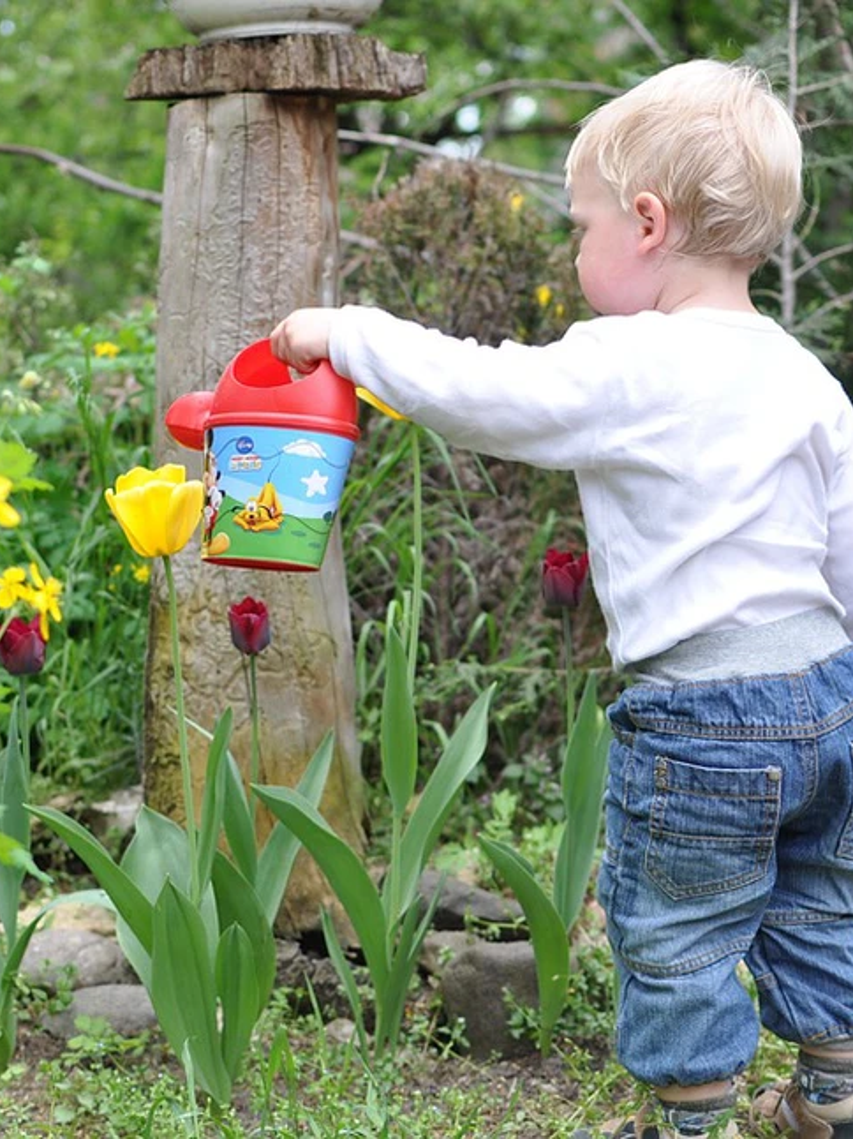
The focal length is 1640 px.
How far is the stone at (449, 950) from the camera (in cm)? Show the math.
Edges: (422, 970), (467, 932)
True span ≈ 9.7 cm
Span in the image = √((467 - 422)² + (970 - 932)²) = 59 px
Distance from the camera = focal length · true span / span in the image = 1640 · 9.7 / 59 = 269.6 cm
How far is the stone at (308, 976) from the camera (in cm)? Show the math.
Edges: (299, 943), (299, 1015)
True span ≈ 11.7 cm
Span in the image = 1015 - 943 = 72 px
Distance from the camera = focal length · true span / span in the image = 1640 · 11.7 / 72 = 266.5 cm
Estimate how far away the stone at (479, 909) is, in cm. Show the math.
Edges: (418, 893), (526, 930)
True span ≈ 19.2 cm
Span in the image = √((526 - 418)² + (930 - 893)²) = 114 px
Distance from the camera = focal length · true span / span in the image = 1640 · 19.2 / 114 = 276.2 cm
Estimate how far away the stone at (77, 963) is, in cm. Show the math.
Edges: (18, 976), (131, 968)
True span ≈ 18.8 cm
Span in the image = √((131 - 18)² + (976 - 968)²) = 113 px
Distance from the camera = focal length · true span / span in the image = 1640 · 18.8 / 113 = 272.8 cm
